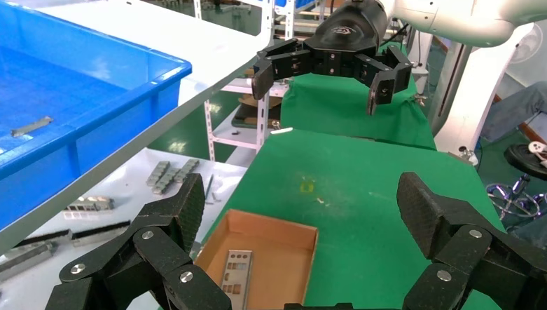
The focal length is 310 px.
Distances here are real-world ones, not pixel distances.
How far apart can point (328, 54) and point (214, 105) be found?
2427mm

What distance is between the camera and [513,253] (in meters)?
0.097

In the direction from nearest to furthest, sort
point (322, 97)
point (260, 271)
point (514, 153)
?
point (260, 271) < point (322, 97) < point (514, 153)

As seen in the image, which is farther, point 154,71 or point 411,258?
point 411,258

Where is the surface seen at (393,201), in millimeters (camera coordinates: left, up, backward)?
(-280, -109, -704)

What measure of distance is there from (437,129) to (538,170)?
530 millimetres

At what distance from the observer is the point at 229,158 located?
2.119 metres

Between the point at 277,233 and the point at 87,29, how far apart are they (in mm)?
452

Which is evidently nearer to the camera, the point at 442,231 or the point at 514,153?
the point at 442,231

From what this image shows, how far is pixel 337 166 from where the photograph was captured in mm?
821

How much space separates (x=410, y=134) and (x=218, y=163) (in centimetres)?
84.4

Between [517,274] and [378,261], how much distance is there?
0.510m

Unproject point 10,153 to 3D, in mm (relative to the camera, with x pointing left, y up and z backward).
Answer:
(197, 1, -231)

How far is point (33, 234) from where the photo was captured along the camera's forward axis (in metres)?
0.708

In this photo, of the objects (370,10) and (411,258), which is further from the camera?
(411,258)

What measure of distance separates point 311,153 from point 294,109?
60.6 cm

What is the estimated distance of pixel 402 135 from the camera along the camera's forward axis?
1.351 m

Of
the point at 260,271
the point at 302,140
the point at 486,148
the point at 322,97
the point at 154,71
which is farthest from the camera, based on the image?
the point at 486,148

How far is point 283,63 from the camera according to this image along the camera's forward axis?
31.3cm

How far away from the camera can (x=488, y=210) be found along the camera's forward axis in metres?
0.683

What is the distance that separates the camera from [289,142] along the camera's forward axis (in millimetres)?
917

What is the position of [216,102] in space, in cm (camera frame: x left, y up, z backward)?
(49.5, 45.6, -269.4)

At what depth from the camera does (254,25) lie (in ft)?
15.824
